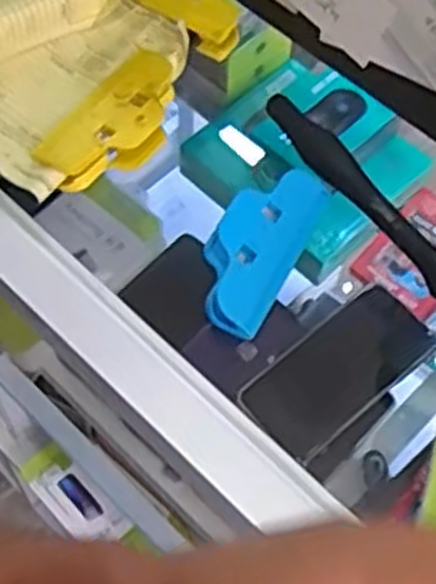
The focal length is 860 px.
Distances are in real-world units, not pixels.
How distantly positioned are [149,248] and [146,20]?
9.54 inches

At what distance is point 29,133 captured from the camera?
1.562ft

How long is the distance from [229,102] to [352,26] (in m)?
0.33

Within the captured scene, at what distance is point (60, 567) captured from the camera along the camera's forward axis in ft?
1.00

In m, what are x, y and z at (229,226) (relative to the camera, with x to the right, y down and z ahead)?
(0.006, -0.034, 0.448)

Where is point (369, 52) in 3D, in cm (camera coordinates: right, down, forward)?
(8.4, -13.3, 47.9)

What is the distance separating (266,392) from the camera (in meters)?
0.69

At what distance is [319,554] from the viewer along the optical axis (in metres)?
0.27

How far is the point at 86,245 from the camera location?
712 mm

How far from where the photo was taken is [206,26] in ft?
1.70

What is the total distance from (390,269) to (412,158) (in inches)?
3.93

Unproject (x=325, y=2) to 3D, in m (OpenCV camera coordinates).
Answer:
(0.060, -0.163, 0.484)

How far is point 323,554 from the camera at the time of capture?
26.6 cm

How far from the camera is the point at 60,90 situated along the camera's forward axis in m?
0.49

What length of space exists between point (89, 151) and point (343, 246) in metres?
0.31

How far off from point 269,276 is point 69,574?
199 mm

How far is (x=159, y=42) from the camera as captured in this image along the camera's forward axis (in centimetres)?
51.9

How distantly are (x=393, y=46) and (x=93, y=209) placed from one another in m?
0.33
